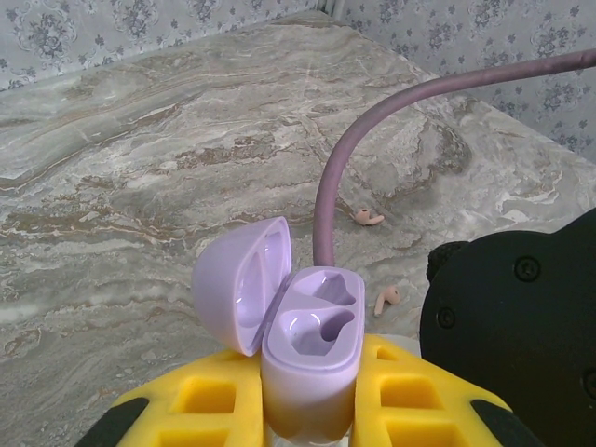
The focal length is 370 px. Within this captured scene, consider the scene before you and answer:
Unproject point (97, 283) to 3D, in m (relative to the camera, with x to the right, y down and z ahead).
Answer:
(-0.162, 0.047, 0.286)

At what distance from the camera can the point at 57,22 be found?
425 millimetres

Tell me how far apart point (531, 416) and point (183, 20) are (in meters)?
0.631

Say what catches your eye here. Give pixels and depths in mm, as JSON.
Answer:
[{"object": "lilac charging case", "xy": [312, 344], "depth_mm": 81}]

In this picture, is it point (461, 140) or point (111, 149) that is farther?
point (461, 140)

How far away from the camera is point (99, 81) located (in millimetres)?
445

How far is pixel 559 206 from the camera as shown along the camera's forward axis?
46.6 cm

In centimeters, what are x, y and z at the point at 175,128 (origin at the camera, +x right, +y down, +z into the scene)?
(-14.6, -11.0, 41.9)

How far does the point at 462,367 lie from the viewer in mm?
99

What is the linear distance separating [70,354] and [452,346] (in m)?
0.257

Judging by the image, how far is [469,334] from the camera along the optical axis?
0.323 ft

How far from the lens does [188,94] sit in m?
0.465

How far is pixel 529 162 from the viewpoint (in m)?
0.517

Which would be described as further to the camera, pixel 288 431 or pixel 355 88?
pixel 355 88

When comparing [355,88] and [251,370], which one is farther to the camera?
[355,88]

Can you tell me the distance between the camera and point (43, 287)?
0.276 meters

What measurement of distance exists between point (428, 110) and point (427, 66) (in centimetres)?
21.3

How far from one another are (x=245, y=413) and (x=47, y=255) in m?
0.304
